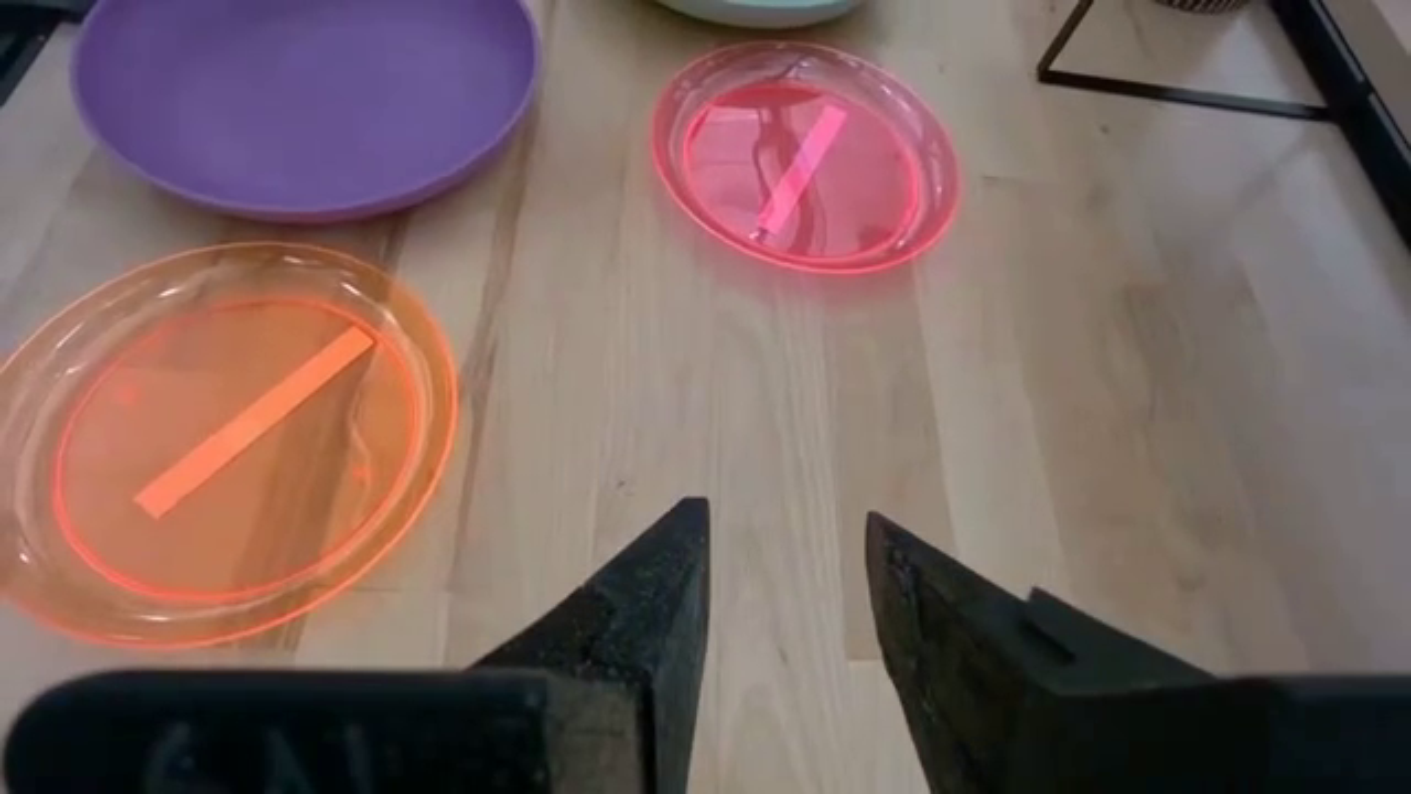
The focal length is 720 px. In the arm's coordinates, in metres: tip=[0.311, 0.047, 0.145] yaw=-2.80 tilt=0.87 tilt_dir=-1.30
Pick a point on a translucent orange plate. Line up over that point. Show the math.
Translucent orange plate: pixel (228, 398)
Spot straight below the gripper: (702, 675)
Offset right in the image ≈ -0.182 m
Offset up in the image ≈ 0.092 m
Image right, in the arm's axes = (cos(yaw), sin(yaw)) = (cos(-2.80), sin(-2.80)) = (-0.942, -0.335)
Image up, in the arm's axes = (-sin(yaw), cos(yaw)) = (0.335, -0.942)
Move = offset right × image right + offset up × image up = -0.182 × (-0.942, -0.335) + 0.092 × (0.335, -0.942) = (0.202, -0.026) m
Target = tip + move = (0.311, 0.047) + (0.202, -0.026) = (0.513, 0.021) m
Distance to move = √(0.202² + (-0.026)²) = 0.204 m
Lined up before the move (within 0.02 m)? 0.204 ≥ 0.02, so no
